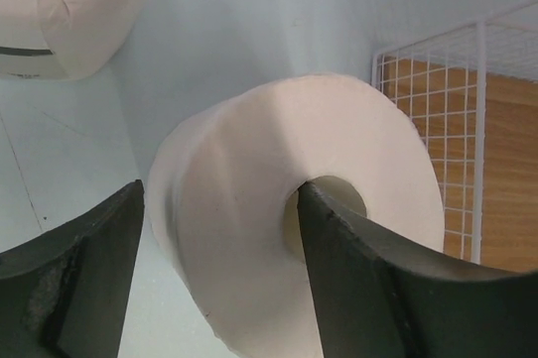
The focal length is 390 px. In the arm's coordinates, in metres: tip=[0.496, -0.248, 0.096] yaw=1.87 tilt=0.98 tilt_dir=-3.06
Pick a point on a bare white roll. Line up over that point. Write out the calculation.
Bare white roll: pixel (225, 173)
Where the gripper would land: (218, 189)
Offset right in the image ≈ -0.004 m
Offset up in the image ≈ 0.007 m
Image right, in the arm's axes = (cos(yaw), sin(yaw)) = (cos(1.87), sin(1.87)) = (-0.295, 0.956)
Image up, in the arm's axes = (-sin(yaw), cos(yaw)) = (-0.956, -0.295)
Move = offset right · image right + offset up · image up = -0.004 · (-0.295, 0.956) + 0.007 · (-0.956, -0.295) = (-0.006, -0.006) m
Goal = tip + move = (0.496, -0.248) + (-0.006, -0.006) = (0.490, -0.254) m
Distance to move = √((-0.006)² + (-0.006)²) = 0.008 m
Lined up before moving (within 0.02 m)? 0.008 < 0.02, so yes
